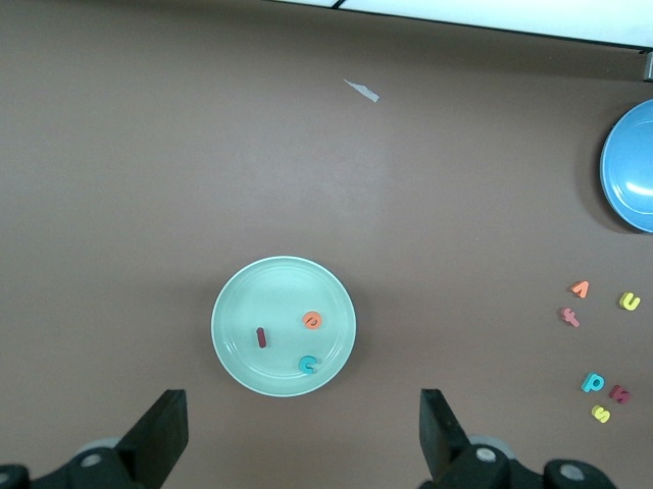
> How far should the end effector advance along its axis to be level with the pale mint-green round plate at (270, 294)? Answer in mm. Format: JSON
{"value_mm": 393}
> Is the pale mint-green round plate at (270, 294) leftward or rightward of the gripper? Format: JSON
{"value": "left"}
